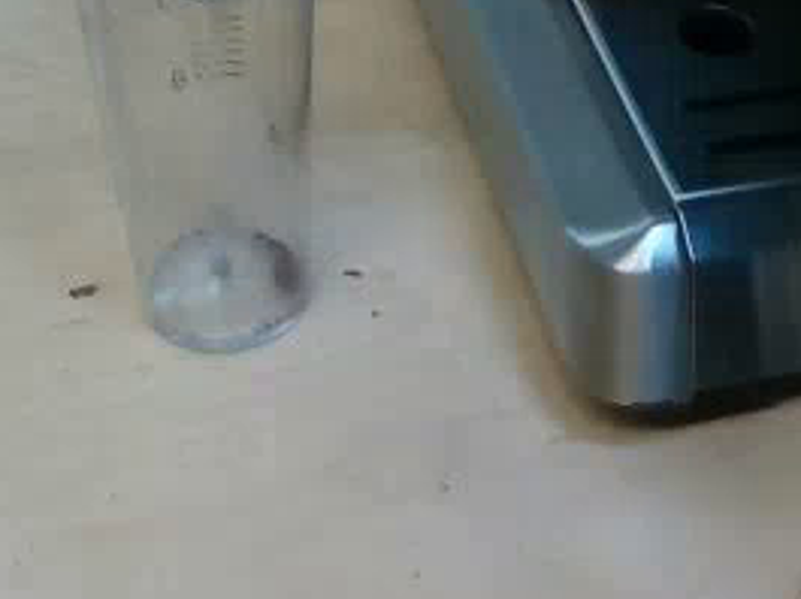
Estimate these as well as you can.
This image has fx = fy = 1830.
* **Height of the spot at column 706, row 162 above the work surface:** 55 millimetres
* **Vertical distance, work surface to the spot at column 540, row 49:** 52 millimetres
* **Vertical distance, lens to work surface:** 321 millimetres
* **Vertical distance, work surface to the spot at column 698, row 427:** 0 millimetres
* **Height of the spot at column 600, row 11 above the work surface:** 56 millimetres
